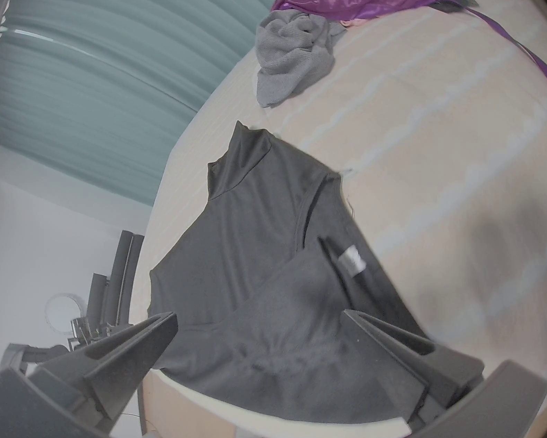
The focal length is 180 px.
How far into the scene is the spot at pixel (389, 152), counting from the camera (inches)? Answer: About 5.7 inches from the camera.
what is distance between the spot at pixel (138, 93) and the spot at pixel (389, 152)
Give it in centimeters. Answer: About 188.1 centimeters, straight-line.
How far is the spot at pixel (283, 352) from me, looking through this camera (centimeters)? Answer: It's about 13.3 centimeters away.
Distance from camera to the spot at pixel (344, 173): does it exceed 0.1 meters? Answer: Yes.
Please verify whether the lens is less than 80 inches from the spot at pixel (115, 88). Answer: Yes.
